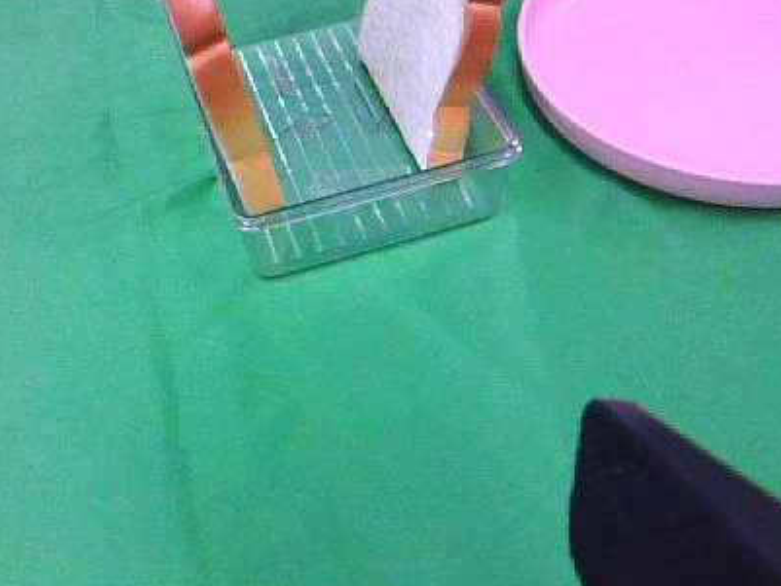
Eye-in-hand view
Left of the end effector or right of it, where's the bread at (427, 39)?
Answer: Right for the bread at (427, 39).
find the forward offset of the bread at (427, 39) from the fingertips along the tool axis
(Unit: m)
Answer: Approx. 0.351 m.
